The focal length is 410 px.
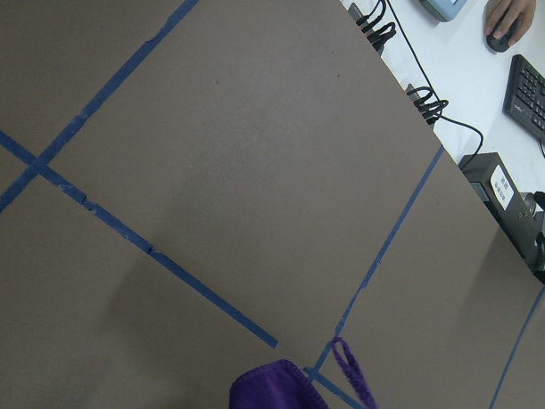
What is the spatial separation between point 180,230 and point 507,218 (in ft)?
2.250

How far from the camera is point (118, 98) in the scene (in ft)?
1.311

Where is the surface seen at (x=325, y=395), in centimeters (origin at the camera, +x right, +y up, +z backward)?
(6.8, -24.7, -53.5)

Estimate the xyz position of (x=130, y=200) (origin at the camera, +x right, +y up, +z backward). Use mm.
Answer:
(-139, 3, -406)

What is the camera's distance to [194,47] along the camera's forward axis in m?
0.441

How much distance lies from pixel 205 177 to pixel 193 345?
0.180 metres

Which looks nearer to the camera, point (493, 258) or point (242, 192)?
point (242, 192)

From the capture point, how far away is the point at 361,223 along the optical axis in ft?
1.867

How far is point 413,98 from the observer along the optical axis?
73.3 centimetres

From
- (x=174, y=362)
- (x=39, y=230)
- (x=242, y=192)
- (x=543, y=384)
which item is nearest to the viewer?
(x=39, y=230)

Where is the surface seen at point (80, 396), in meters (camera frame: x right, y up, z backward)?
(-0.178, -0.179, -0.381)

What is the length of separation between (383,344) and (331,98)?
351 millimetres

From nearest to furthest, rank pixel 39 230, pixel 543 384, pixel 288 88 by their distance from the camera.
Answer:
pixel 39 230, pixel 288 88, pixel 543 384

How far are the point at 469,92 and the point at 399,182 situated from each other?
15.48 inches

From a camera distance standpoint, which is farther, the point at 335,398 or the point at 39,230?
the point at 335,398

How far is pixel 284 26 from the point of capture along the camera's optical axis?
501 millimetres

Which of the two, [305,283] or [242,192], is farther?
[305,283]

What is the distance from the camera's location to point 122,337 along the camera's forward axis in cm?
40.2

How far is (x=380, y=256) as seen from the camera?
588 millimetres

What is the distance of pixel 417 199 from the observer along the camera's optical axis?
63.0cm

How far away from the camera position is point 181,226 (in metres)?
0.433

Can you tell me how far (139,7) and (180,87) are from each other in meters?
0.084

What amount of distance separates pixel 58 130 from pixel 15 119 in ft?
0.111
